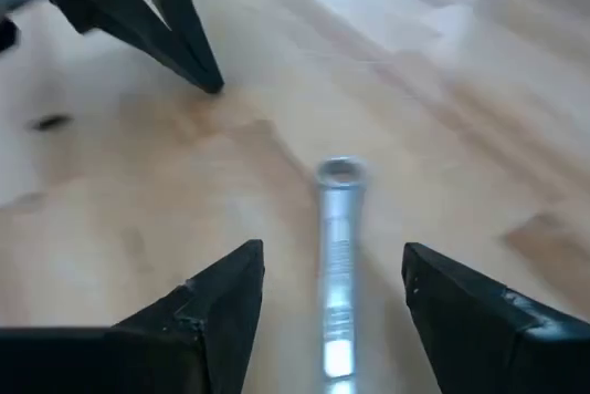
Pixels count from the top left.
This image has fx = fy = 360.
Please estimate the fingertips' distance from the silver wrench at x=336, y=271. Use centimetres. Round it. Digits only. 2
